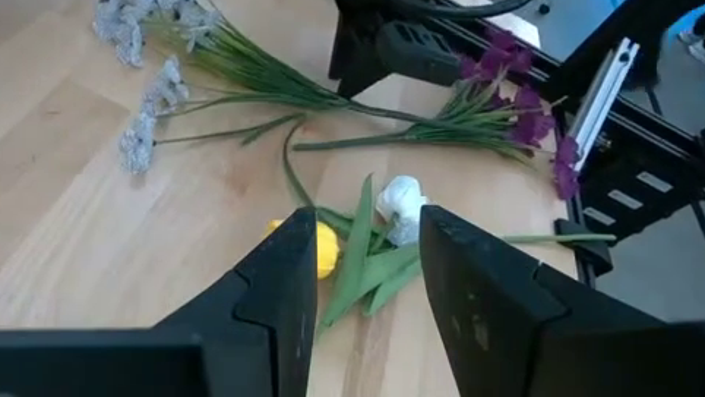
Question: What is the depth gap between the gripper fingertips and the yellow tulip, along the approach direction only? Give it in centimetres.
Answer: 14.4

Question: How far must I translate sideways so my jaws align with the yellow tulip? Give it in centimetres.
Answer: left by 0.6

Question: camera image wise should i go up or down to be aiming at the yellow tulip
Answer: down

